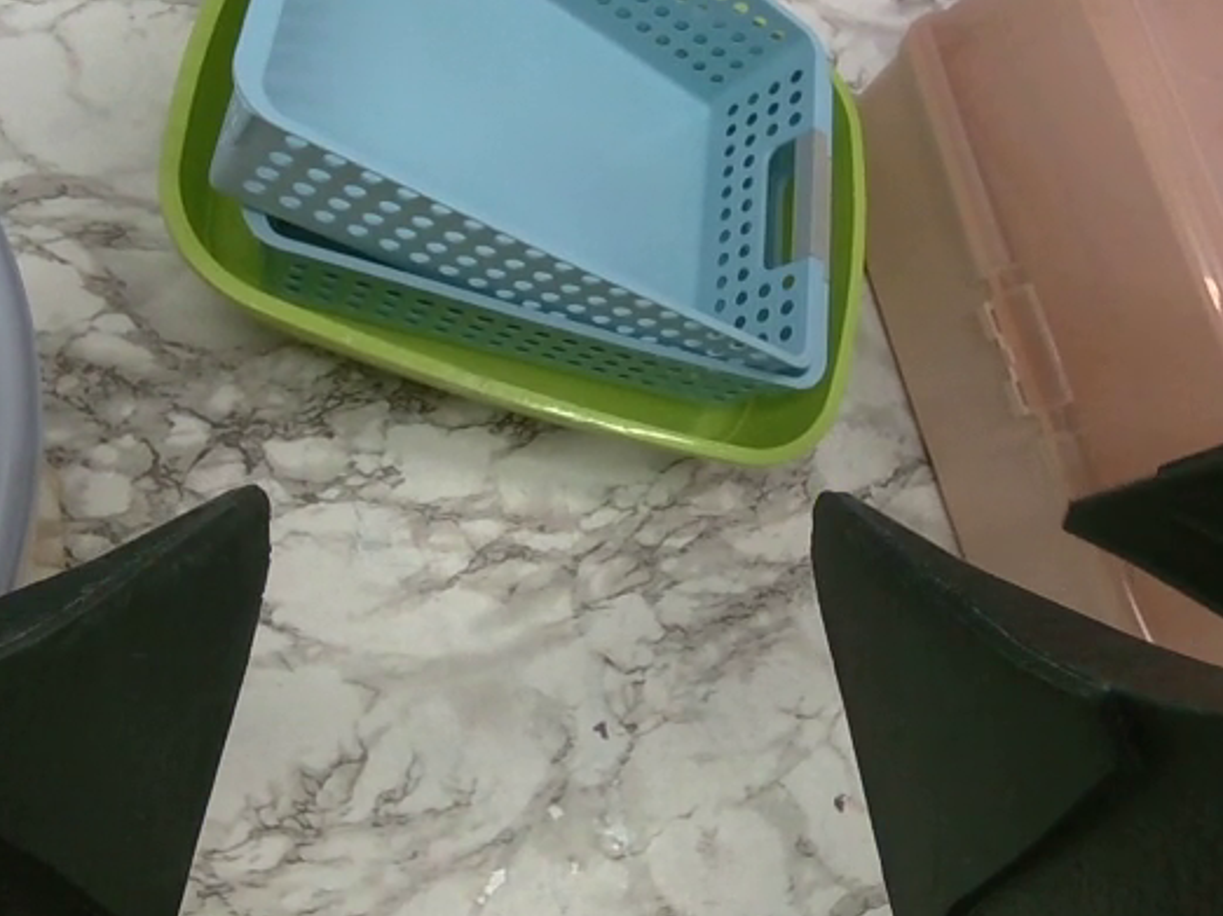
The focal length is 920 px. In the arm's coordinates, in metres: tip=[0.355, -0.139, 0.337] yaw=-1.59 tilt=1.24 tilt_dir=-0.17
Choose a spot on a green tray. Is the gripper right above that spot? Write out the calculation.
Green tray: at (767, 429)
Spot straight below the gripper: (289, 644)
Error right in the image ~ 0.232 m
Error up in the image ~ 0.114 m
Image right, in the arm's axes = (cos(yaw), sin(yaw)) = (cos(-1.59), sin(-1.59)) = (-0.019, -1.000)
Image up, in the arm's axes = (-sin(yaw), cos(yaw)) = (1.000, -0.019)
Move = error right * image right + error up * image up = 0.232 * (-0.019, -1.000) + 0.114 * (1.000, -0.019) = (0.110, -0.234) m
New position = tip + move = (0.355, -0.139) + (0.110, -0.234) = (0.465, -0.373) m
Distance to move = sqrt(0.110**2 + (-0.234)**2) = 0.259 m
Lined up (within 0.02 m)? 0.259 >= 0.02, so no
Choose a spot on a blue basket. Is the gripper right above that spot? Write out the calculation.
Blue basket: at (511, 90)
Spot straight below the gripper: (289, 644)
Error right in the image ~ 0.077 m
Error up in the image ~ 0.280 m
Image right, in the arm's axes = (cos(yaw), sin(yaw)) = (cos(-1.59), sin(-1.59)) = (-0.019, -1.000)
Image up, in the arm's axes = (-sin(yaw), cos(yaw)) = (1.000, -0.019)
Move = error right * image right + error up * image up = 0.077 * (-0.019, -1.000) + 0.280 * (1.000, -0.019) = (0.279, -0.082) m
New position = tip + move = (0.355, -0.139) + (0.279, -0.082) = (0.634, -0.221) m
Distance to move = sqrt(0.279**2 + (-0.082)**2) = 0.291 m
Lined up (within 0.02 m)? 0.291 >= 0.02, so no
